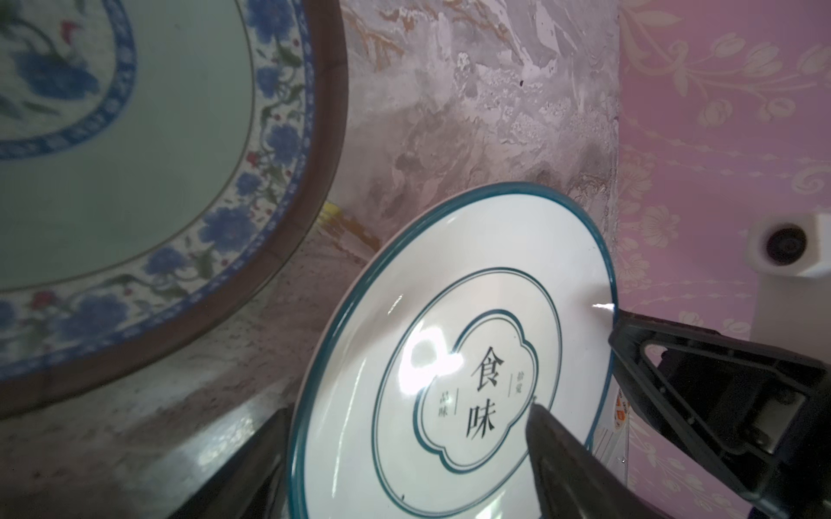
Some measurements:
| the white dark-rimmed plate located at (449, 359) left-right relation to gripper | Right |
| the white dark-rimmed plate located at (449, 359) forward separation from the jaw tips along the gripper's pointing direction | 4 centimeters |
